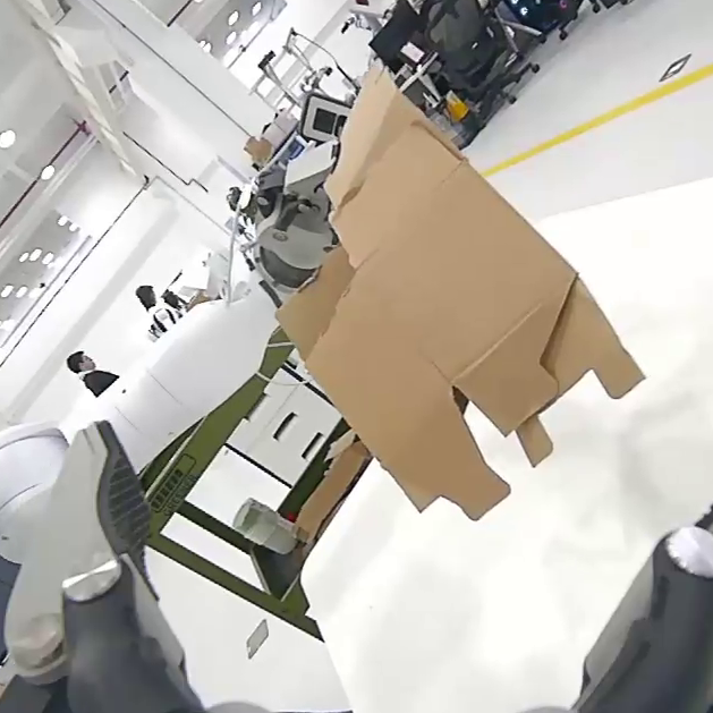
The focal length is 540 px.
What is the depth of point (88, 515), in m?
0.10
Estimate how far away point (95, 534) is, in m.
0.09
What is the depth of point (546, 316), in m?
0.26
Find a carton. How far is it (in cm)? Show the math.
Location: (444, 300)
Endpoints: (322, 386), (520, 218)
Size in pixels = sqrt((520 - 322)^2 + (386 - 218)^2) = 260 px
Actual size: about 14.3 cm
Depth = focal length * actual size / size in pixels = 540 * 14.3 / 260 = 29.7 cm
